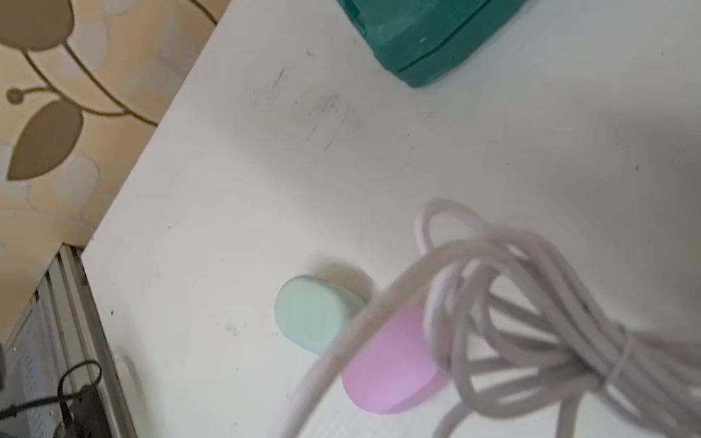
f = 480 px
the spot at pixel x=172, y=91 depth value (cm): 54.9
the spot at pixel x=238, y=124 depth value (cm): 41.0
the spot at pixel x=349, y=39 depth value (cm): 36.4
